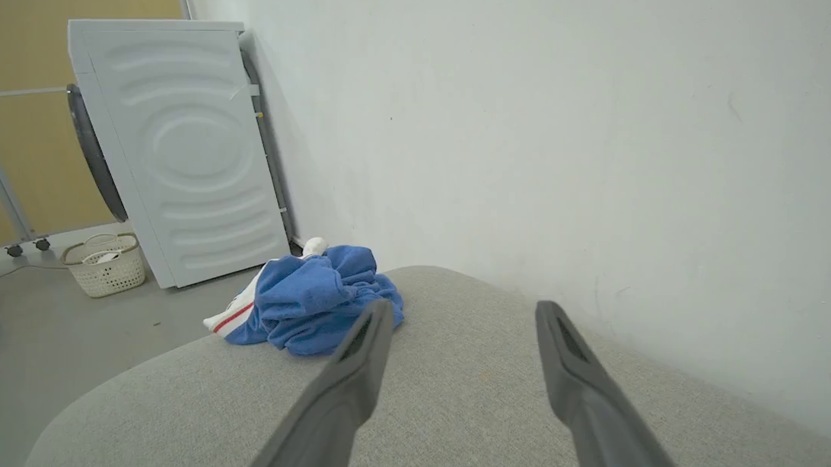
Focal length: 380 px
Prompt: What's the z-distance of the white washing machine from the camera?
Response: 1.27 m.

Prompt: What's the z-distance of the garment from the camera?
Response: 0.33 m.

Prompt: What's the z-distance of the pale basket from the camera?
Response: 1.35 m.

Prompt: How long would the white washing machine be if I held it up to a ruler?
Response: 0.86 m.

